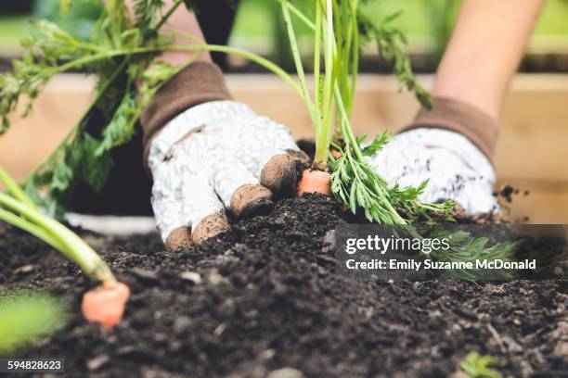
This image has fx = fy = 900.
Question: Quick question, how long is the knit cuff seen at (182, 97)? (in centimeters) Tell me briefly.
Answer: Best guess, 8.3 cm.

Question: Verify: width of the white gardening glove seen at (217, 170) > 20 cm?
Answer: No

Question: teleop here, will the carrot seen at (106, 304) fit between the pads at 8 cm open?
Answer: Yes

